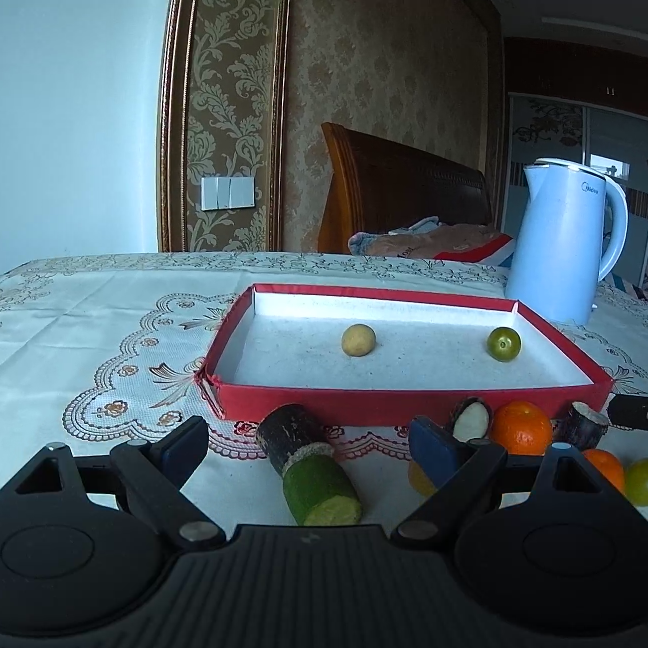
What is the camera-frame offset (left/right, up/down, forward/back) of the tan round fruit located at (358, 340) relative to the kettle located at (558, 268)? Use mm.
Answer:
307 to the left, 96 down, 117 back
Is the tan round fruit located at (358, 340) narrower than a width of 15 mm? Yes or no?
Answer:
no
